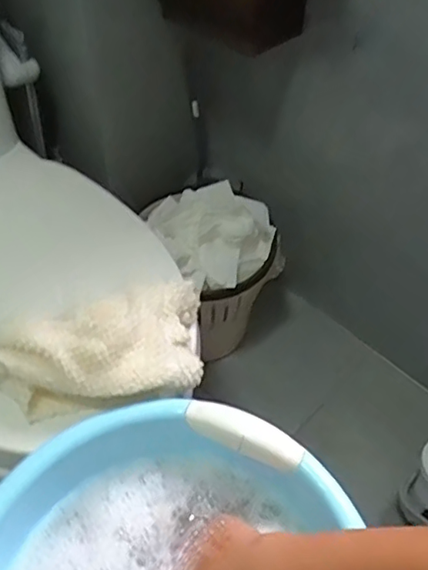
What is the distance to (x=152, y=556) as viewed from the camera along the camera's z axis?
0.52 m

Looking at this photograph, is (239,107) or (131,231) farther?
(239,107)

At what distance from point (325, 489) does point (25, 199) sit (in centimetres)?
54.0

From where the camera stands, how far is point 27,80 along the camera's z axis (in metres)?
0.89

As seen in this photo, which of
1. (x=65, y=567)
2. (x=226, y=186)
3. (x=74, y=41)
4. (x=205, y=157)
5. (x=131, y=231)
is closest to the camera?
(x=65, y=567)

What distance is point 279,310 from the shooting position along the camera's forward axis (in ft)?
3.73

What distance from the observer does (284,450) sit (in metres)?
0.52

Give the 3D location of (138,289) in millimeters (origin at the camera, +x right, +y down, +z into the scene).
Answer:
(-82, 4, 606)

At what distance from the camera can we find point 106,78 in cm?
92.1

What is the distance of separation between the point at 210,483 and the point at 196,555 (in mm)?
69

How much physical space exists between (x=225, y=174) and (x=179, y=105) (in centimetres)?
19.4

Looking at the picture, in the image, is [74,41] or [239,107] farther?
[239,107]

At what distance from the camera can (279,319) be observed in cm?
113.3

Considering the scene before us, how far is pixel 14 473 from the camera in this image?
517 mm

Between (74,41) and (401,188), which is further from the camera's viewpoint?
(401,188)

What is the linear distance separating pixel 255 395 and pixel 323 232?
1.166 feet

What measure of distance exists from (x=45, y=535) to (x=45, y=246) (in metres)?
0.36

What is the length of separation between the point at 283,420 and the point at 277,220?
15.83 inches

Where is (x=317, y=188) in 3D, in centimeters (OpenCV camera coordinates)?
(20.4, -19.1, 108.4)

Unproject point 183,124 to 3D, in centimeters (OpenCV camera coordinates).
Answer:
(-5.7, -30.1, 101.0)

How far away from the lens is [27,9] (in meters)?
0.88

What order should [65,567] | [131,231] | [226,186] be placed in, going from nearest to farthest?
[65,567] → [131,231] → [226,186]

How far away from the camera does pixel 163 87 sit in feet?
3.12
